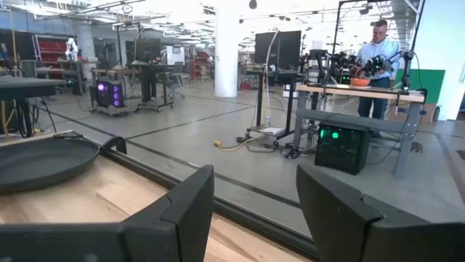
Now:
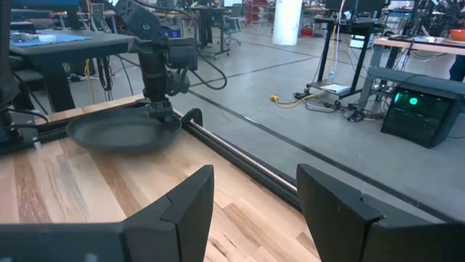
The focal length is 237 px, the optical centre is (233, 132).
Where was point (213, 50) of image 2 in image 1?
[156, 103]
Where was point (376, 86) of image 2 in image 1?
[306, 126]
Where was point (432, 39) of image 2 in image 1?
[339, 85]
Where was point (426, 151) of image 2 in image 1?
[353, 177]
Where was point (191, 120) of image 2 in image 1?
[112, 147]
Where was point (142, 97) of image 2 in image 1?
[62, 132]
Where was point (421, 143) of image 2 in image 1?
[348, 171]
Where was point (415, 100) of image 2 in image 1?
[336, 134]
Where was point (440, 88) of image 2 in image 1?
[352, 123]
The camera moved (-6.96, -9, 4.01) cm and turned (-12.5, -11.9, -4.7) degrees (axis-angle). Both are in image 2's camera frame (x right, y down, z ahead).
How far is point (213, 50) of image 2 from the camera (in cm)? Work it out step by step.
In image 1: (156, 103)
Lens distortion: small
Corrected for the turn = (156, 103) rotated by (12.5, 11.9, 4.7) degrees = (210, 46)
Disparity in y = 46 - 50 = -4 px, too small to triangulate
Depth by eye ≈ 529.1 cm
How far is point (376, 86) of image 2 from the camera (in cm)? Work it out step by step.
In image 1: (306, 126)
Lens distortion: small
Corrected for the turn = (306, 126) rotated by (12.5, 11.9, 4.7) degrees = (370, 79)
Disparity in y = 79 - 86 = -7 px, too small to triangulate
Depth by eye ≈ 295.8 cm
